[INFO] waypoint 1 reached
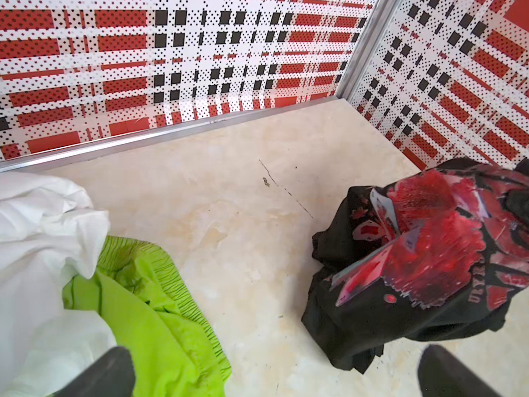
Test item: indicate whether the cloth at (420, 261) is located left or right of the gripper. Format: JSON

{"answer": "right"}

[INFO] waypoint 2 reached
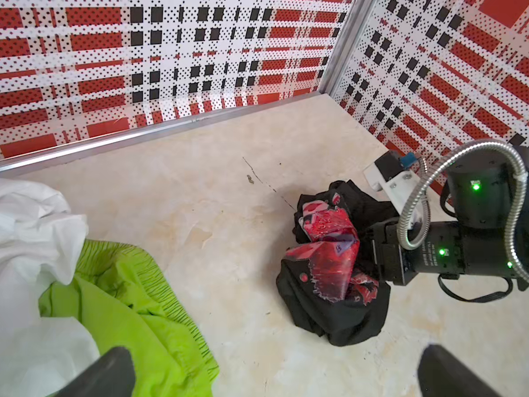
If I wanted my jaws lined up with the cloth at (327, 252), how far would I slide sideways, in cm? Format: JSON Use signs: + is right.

{"right_cm": 6.6}

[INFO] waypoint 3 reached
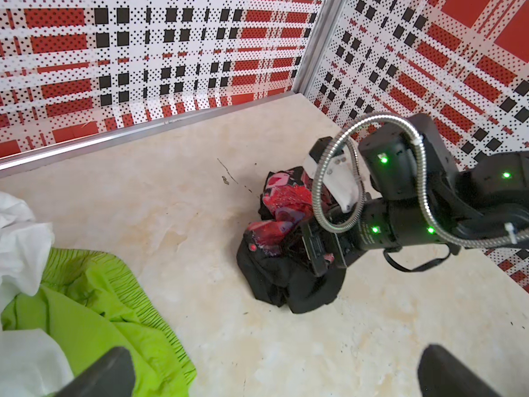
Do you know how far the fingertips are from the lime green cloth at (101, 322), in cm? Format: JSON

{"answer_cm": 26.7}

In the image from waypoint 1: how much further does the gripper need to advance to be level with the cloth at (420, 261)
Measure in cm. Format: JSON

{"answer_cm": 16.5}

